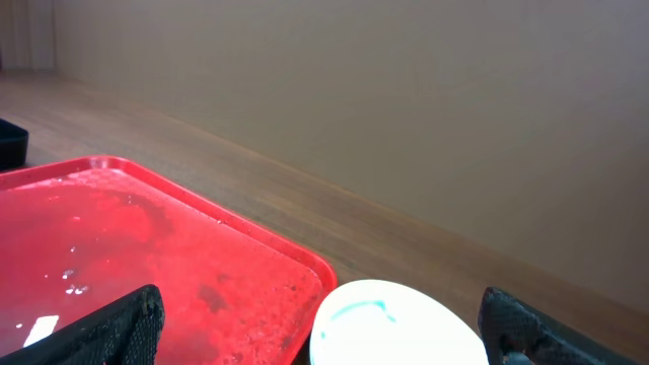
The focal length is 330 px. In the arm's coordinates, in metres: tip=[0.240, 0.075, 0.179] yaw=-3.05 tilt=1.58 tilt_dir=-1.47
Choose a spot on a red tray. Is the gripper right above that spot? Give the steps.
Red tray: at (109, 231)
Spot straight below the gripper: below the image
Offset right in the image ~ -0.199 m
Offset up in the image ~ 0.238 m
Image right, in the arm's axes = (cos(yaw), sin(yaw)) = (cos(-3.05), sin(-3.05)) = (-0.996, -0.091)
Image up, in the arm's axes = (-sin(yaw), cos(yaw)) = (0.091, -0.996)
Move = offset right * image right + offset up * image up = -0.199 * (-0.996, -0.091) + 0.238 * (0.091, -0.996) = (0.220, -0.219) m
New position = tip + move = (0.240, 0.075) + (0.220, -0.219) = (0.460, -0.144) m
Distance to move = sqrt(0.220**2 + (-0.219)**2) = 0.310 m
Lined up (within 0.02 m)? 0.310 >= 0.02, so no
